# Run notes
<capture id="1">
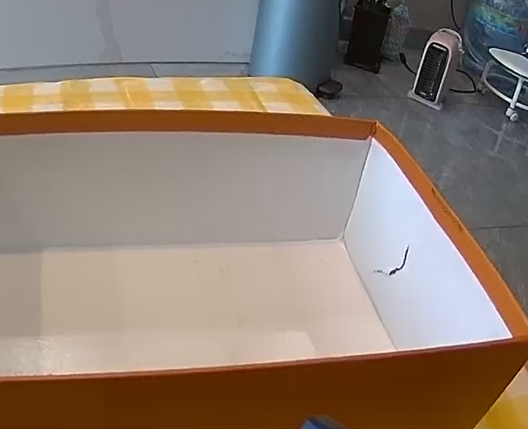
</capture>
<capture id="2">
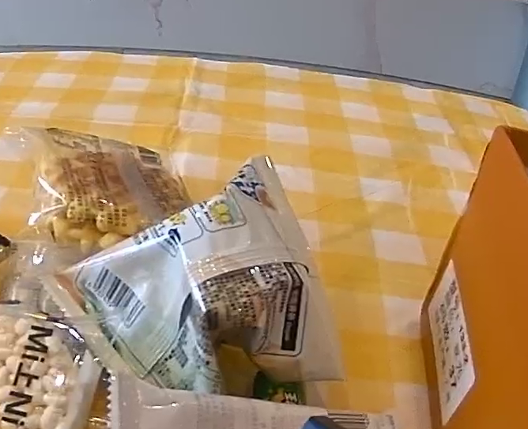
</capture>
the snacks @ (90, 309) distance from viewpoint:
229 mm
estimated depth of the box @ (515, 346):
182 mm
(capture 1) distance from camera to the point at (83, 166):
371 mm
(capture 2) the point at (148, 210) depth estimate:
268 mm
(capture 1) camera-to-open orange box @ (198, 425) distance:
230 mm
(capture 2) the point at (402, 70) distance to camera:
1543 mm
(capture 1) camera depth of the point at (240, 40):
1735 mm
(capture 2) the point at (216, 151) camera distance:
387 mm
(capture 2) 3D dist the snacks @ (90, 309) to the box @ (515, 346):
162 mm
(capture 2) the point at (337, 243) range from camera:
331 mm
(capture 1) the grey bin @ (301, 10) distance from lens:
1533 mm
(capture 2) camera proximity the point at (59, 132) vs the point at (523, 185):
the point at (523, 185)
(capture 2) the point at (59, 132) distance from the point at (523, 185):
222 mm
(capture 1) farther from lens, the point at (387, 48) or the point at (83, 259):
the point at (387, 48)
